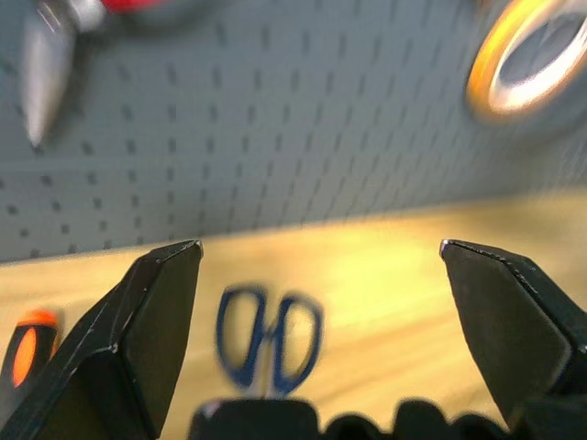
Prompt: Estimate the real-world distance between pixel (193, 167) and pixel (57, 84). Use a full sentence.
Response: Measured in 3D, the distance from pixel (193, 167) to pixel (57, 84) is 3.5in.

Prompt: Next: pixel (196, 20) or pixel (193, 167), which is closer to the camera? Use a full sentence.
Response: Measured from the camera, the closer of pixel (196, 20) and pixel (193, 167) is pixel (196, 20).

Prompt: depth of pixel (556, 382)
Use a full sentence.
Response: Measured from the camera, pixel (556, 382) is 2.5in away.

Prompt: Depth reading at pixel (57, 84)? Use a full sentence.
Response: Along the camera's viewing axis, pixel (57, 84) is 6.8in out.

